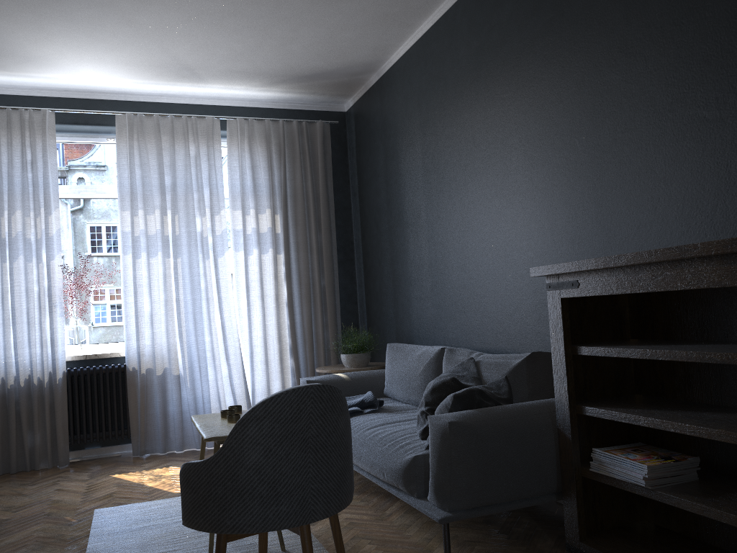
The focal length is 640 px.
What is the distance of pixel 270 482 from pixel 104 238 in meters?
4.09

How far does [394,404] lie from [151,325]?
2223mm

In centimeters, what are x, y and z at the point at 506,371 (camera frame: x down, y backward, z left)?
(40, -303, -65)

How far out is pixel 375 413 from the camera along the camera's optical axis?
3827 millimetres

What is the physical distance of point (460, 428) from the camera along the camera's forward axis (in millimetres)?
2482

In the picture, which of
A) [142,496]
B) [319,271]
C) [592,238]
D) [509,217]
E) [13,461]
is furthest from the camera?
[319,271]

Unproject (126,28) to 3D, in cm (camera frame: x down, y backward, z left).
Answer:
(-170, -421, 160)

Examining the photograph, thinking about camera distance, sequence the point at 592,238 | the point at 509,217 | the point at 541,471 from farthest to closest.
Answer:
1. the point at 509,217
2. the point at 592,238
3. the point at 541,471

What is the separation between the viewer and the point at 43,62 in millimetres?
4651

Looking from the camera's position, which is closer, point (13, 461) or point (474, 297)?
point (474, 297)

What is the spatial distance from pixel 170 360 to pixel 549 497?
3.48 m

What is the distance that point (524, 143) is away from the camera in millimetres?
3415

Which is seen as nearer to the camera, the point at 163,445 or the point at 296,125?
the point at 163,445

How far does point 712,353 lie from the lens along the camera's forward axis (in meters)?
1.91

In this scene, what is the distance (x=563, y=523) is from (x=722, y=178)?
1660mm

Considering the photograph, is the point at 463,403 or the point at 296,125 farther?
the point at 296,125

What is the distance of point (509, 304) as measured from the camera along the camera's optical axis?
3620 mm

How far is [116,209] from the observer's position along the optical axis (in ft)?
18.1

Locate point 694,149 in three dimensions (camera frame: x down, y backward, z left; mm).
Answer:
(-517, -2404, -1227)

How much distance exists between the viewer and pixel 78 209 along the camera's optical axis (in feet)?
17.8

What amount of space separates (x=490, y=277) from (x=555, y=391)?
1.32 m

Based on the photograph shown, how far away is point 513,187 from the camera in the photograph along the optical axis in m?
3.53

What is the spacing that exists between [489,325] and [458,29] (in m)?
1.87
